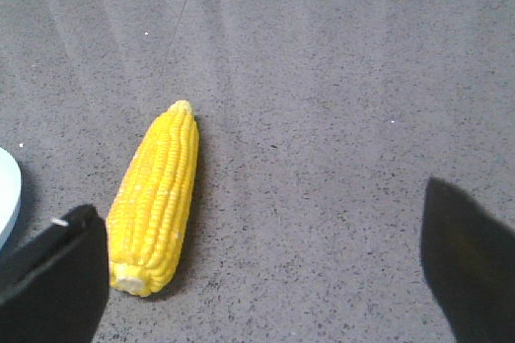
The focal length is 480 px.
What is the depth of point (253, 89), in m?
0.49
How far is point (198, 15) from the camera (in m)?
0.63
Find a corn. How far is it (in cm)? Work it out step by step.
Pixel: (155, 197)
Edges: (119, 188), (190, 205)
Span in the image = √((190 - 119)² + (205 - 188)²) = 73 px
Actual span ≈ 4.9 cm
Depth = focal length · actual span / span in the image = 480 · 4.9 / 73 = 32.2 cm
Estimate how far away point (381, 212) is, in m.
0.35
